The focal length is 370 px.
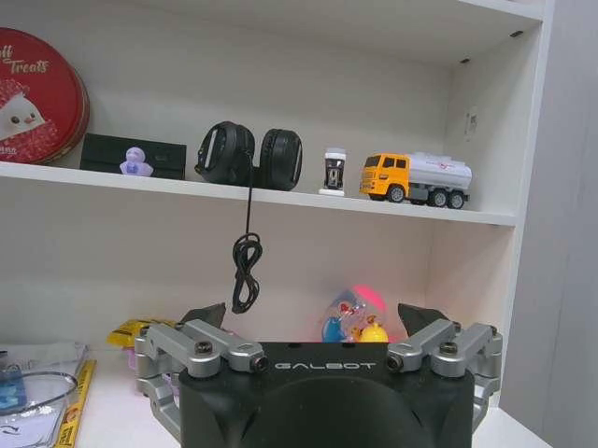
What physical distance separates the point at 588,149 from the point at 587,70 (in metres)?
0.204

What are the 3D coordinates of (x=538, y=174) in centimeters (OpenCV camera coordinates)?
(64.1, -13.8, 93.9)

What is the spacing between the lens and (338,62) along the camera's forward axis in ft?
2.463

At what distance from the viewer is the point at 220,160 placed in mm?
507

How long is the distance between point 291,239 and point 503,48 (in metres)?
0.541

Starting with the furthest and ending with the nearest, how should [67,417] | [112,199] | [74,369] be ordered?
[112,199]
[74,369]
[67,417]

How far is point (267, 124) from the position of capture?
73.2 centimetres

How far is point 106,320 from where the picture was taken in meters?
0.696

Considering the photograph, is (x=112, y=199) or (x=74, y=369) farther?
(x=112, y=199)

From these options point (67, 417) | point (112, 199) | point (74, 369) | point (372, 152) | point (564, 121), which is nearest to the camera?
point (67, 417)

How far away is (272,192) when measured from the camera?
19.91 inches

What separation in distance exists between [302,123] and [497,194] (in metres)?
0.394

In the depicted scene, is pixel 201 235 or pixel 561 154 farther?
pixel 561 154

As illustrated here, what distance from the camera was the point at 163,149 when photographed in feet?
2.018

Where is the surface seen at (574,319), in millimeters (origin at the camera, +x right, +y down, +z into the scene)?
(787, 260, 1006)

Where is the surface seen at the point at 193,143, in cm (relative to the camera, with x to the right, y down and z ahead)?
(-19.1, -16.2, 70.4)

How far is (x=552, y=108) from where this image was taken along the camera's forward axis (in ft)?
3.044

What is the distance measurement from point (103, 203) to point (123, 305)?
0.200 meters

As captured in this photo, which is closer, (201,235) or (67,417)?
(67,417)

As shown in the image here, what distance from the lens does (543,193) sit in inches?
37.31

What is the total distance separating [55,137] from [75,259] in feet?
0.741

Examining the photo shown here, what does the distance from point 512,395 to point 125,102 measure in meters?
1.188

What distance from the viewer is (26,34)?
56.8 centimetres
